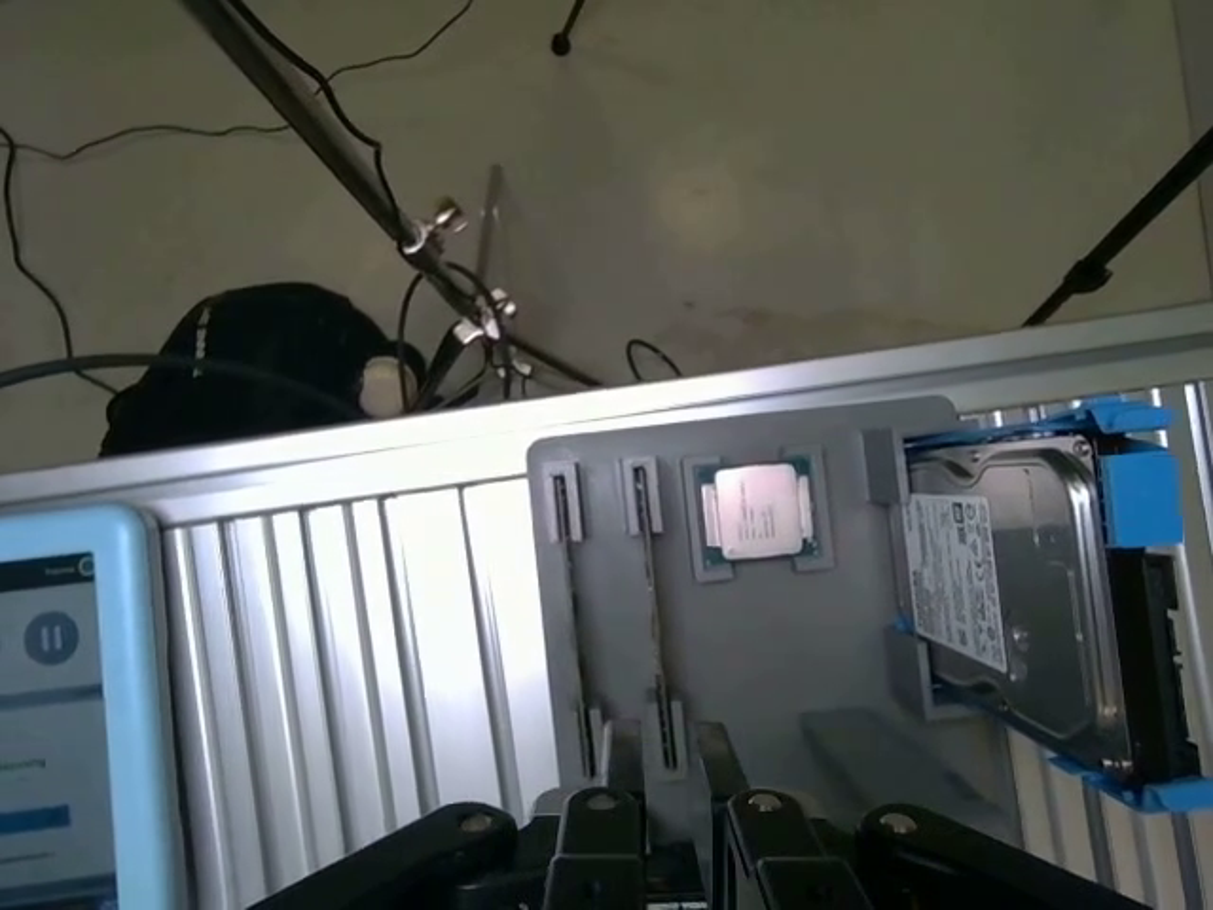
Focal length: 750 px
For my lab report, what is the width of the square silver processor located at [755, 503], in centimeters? about 5 cm
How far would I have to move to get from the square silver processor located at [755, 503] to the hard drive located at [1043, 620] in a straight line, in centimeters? about 13 cm
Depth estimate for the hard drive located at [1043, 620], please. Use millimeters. about 232 mm
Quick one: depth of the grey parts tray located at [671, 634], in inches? about 14 in
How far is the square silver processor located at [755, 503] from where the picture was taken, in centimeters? about 34 cm
